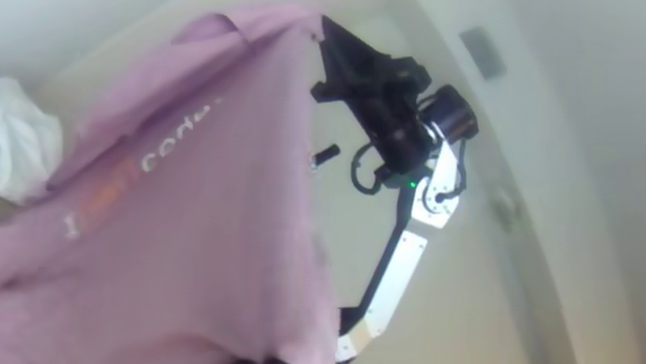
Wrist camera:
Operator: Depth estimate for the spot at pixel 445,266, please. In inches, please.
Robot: 83.0 in
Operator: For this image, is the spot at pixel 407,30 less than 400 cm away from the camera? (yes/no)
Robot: yes
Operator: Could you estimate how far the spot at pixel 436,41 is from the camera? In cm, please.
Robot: 187.5 cm
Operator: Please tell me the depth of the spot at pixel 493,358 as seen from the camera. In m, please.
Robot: 2.103 m
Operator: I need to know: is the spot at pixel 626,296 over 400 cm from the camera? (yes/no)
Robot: no
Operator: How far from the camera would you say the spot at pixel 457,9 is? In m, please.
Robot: 1.835 m
